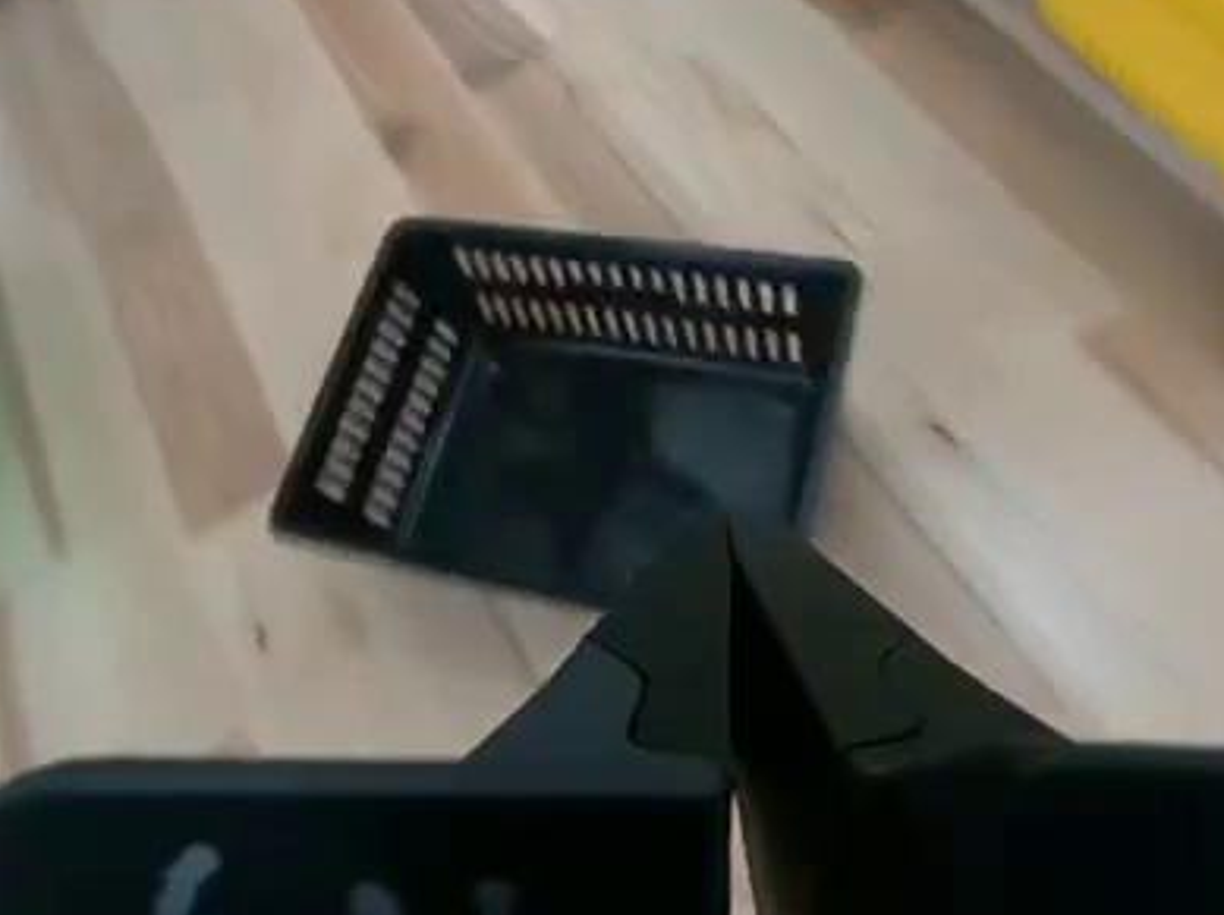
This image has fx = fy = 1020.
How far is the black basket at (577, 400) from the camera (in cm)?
32.8
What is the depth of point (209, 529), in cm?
37.2
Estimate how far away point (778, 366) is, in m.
0.34
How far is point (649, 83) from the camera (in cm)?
40.9
